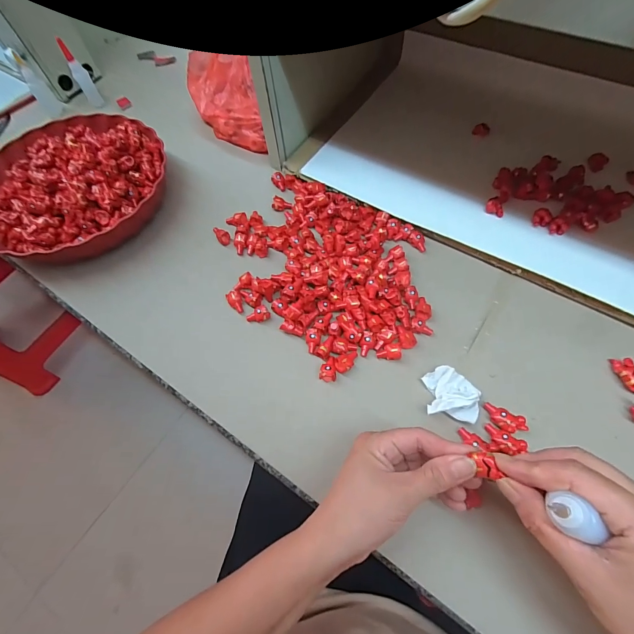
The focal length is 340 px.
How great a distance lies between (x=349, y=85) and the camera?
0.516m

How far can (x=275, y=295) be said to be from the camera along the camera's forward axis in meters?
0.391

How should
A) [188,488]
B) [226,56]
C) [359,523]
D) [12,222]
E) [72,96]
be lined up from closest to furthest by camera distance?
[359,523], [12,222], [226,56], [72,96], [188,488]

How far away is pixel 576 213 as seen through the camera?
1.264 feet

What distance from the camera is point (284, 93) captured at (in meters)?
0.416

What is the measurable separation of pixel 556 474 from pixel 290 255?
0.314 metres

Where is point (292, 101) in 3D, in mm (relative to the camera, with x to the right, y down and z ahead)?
(-31, -273, 433)

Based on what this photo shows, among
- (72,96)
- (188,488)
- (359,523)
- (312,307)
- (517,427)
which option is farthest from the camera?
(188,488)

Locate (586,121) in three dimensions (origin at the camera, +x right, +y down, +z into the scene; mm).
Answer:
(371, -270, 472)

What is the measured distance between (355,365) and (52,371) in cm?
122.5

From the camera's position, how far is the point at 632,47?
20.3cm

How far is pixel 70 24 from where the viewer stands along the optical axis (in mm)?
602

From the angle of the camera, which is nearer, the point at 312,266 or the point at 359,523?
the point at 359,523

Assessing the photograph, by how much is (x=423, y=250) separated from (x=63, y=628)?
1009mm

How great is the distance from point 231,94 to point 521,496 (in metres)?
0.600

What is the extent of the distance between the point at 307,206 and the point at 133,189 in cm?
23.4

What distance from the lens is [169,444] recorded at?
36.23 inches

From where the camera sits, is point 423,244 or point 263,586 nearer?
point 263,586

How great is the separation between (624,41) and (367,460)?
1.018 ft

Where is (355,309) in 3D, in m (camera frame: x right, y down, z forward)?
(0.041, -0.008, 0.363)

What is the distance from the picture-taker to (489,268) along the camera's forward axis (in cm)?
39.0

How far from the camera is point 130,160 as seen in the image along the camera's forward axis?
0.447 metres

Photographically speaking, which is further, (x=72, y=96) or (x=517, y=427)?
(x=72, y=96)
